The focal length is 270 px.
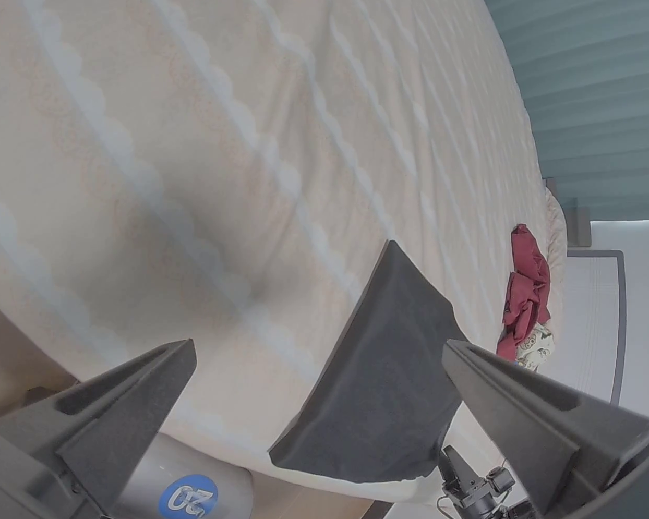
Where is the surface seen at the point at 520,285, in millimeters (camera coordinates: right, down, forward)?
(493, 79, 603)

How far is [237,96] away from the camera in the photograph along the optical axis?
153 mm

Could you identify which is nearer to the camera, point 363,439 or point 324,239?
point 324,239

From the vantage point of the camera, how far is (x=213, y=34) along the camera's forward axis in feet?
0.44

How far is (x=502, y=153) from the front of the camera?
56.9 cm

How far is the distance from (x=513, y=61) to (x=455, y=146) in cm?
130.1

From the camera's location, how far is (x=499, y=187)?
0.53 metres

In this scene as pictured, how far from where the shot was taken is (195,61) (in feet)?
0.43

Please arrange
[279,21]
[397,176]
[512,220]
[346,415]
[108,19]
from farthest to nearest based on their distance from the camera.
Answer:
[512,220] > [397,176] > [346,415] > [279,21] > [108,19]

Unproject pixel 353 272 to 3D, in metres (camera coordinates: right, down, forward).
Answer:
(0.026, 0.011, 0.238)

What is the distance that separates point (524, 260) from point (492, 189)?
0.25 metres

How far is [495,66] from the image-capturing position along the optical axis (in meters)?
0.61

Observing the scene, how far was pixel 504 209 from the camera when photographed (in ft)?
1.85

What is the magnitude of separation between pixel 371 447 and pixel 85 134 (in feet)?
1.11

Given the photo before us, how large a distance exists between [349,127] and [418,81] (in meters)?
0.17

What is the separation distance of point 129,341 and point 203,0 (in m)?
0.23

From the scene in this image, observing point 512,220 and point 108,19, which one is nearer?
point 108,19

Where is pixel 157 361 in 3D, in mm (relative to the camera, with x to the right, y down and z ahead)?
(-51, 33, 74)

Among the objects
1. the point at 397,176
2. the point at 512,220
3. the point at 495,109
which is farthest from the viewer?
the point at 512,220

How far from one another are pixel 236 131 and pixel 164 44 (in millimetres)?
74

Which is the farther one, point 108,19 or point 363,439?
point 363,439

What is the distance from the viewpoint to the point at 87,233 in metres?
0.11

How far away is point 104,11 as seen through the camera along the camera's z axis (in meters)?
0.09
